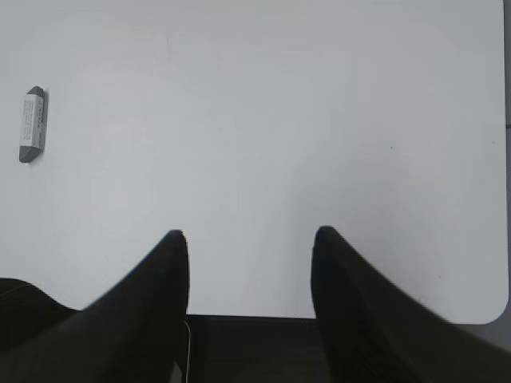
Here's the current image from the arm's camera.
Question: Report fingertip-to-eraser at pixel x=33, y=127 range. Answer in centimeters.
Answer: 28.3 cm

